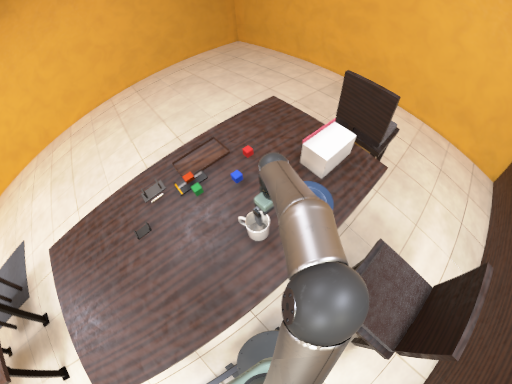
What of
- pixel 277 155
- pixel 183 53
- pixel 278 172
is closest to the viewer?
pixel 278 172

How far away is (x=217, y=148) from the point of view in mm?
1122

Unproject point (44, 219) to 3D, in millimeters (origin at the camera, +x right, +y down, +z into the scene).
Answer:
(-2784, 362, 1811)

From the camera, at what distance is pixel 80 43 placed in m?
2.173

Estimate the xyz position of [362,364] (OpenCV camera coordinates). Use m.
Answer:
(0.739, 1.196, 1.009)

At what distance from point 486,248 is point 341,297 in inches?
103.51

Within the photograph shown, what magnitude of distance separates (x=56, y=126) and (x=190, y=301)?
4.522 meters

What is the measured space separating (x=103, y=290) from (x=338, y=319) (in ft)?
3.235

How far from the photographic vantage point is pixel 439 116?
208.9cm

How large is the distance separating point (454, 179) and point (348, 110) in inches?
71.36

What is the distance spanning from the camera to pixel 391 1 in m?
1.564

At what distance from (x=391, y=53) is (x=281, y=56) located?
214.8 centimetres

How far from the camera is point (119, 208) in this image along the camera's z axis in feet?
3.108

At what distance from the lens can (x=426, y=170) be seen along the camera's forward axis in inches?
74.20

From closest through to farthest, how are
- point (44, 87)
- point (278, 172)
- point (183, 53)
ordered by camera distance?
point (278, 172)
point (44, 87)
point (183, 53)

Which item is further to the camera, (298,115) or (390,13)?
(390,13)

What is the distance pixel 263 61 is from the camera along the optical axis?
11.361 feet

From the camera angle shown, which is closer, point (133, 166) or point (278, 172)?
point (278, 172)

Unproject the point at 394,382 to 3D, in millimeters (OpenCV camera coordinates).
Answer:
(1005, 1383, 866)

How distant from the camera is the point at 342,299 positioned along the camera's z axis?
169 millimetres

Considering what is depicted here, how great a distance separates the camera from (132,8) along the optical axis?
2383mm

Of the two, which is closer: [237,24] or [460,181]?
[460,181]

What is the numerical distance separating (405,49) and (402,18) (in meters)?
0.448
